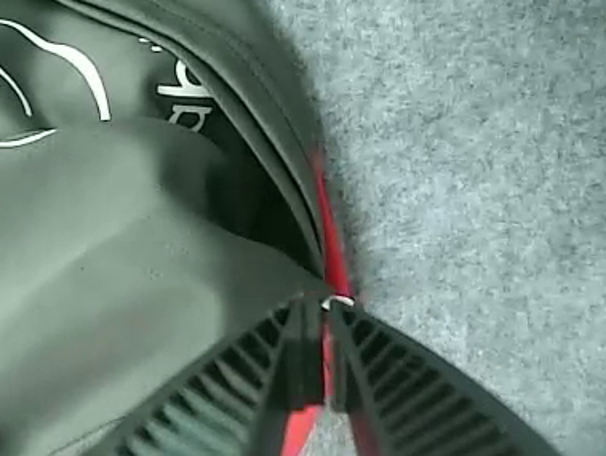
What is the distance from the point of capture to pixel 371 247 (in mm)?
254

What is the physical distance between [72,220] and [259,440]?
0.110m

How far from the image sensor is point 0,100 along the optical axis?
0.679ft

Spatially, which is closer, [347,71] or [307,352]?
[307,352]

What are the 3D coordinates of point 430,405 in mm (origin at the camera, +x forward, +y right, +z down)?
(101, 18, 25)

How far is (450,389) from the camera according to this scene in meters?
0.104

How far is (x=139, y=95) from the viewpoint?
211 mm

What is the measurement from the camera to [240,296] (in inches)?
7.70

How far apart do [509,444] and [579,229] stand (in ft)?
0.538

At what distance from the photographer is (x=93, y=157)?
0.636 ft

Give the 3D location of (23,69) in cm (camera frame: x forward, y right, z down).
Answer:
(22.6, -8.5, -4.8)

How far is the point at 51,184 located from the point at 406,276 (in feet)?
0.396

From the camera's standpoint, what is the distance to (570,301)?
24.3 cm

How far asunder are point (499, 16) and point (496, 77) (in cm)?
2.0

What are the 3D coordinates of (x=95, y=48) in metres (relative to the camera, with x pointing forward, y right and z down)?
(0.225, -0.063, -0.055)

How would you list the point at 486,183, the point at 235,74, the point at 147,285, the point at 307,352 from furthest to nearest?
the point at 486,183 → the point at 235,74 → the point at 147,285 → the point at 307,352

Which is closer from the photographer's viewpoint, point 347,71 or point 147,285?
point 147,285

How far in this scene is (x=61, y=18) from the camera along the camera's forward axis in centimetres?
23.9

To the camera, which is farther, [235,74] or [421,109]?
[421,109]

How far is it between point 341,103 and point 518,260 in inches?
3.23

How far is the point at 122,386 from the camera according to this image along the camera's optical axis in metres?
0.194

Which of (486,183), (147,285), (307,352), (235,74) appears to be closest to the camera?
(307,352)

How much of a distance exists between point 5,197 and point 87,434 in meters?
0.064
